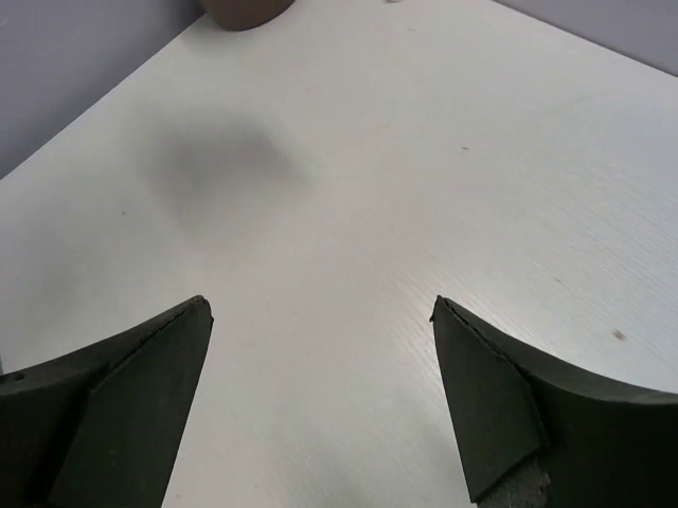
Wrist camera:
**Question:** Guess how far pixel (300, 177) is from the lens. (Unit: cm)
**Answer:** That's 44.5 cm.

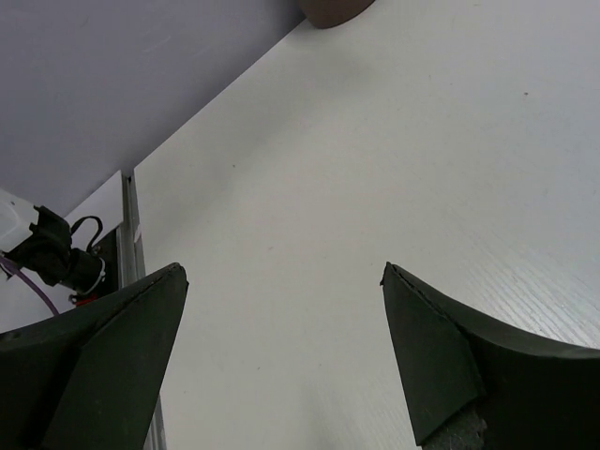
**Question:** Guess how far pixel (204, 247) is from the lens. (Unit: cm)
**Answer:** That's 52.8 cm.

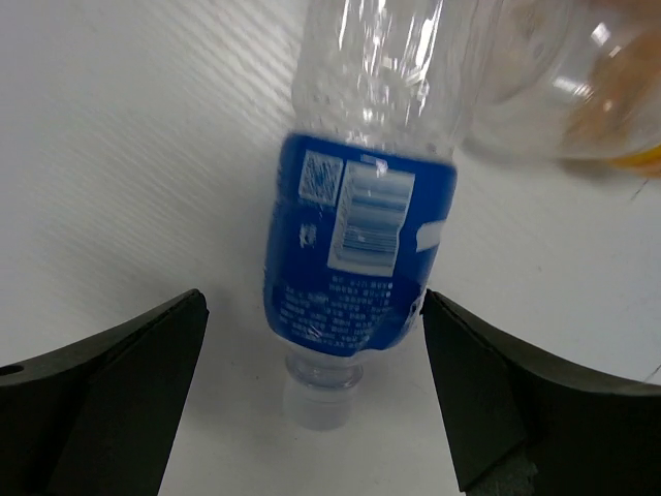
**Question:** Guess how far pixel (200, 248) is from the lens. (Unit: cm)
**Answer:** That's 18.1 cm.

